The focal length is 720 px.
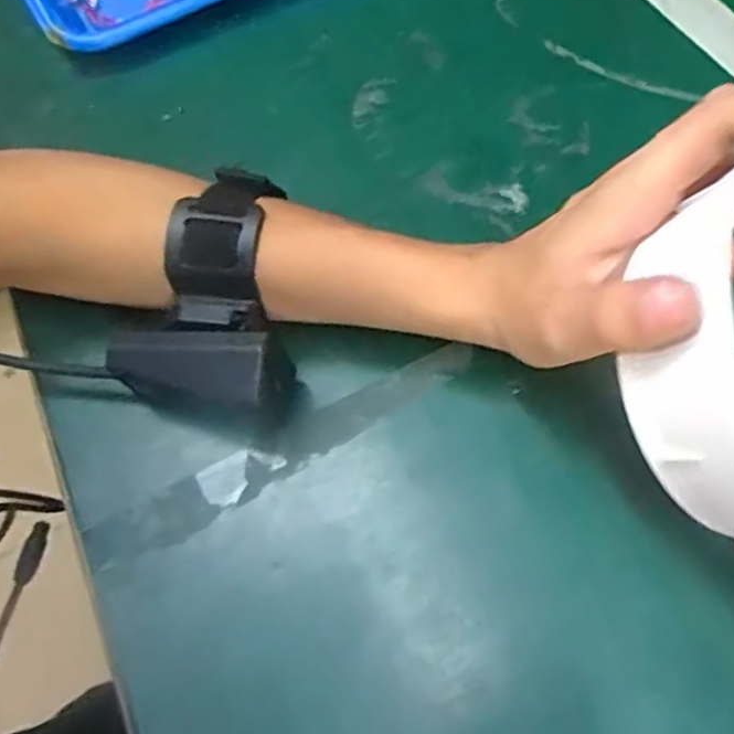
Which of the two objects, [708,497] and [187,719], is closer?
[708,497]

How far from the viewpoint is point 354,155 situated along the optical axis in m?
0.389

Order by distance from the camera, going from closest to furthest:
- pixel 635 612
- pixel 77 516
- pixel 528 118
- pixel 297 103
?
pixel 635 612, pixel 77 516, pixel 528 118, pixel 297 103

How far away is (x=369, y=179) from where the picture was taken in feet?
1.247

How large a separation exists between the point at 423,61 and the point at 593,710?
33.3cm

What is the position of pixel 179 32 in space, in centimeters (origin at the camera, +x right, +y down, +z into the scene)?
(-11.1, -20.3, 43.3)

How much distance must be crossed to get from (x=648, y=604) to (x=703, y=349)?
0.133 metres

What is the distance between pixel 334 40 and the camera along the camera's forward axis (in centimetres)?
42.3

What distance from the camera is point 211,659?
0.296 metres

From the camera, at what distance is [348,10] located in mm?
429

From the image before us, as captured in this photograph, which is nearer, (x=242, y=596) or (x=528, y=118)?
(x=242, y=596)

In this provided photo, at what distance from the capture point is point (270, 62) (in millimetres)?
432

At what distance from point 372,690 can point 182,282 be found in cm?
16.9

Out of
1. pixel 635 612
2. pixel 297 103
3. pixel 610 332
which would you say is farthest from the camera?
pixel 297 103

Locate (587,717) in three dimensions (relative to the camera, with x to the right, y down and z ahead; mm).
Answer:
(80, 121, 265)

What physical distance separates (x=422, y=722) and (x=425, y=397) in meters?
0.119

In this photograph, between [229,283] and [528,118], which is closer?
[229,283]

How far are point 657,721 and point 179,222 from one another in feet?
0.840

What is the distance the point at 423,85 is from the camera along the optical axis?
0.395 meters

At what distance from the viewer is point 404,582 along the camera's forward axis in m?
0.293

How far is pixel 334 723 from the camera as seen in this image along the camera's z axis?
0.924ft

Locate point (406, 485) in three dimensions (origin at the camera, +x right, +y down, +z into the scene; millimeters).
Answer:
(19, 46, 306)

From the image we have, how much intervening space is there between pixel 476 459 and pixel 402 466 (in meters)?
0.031
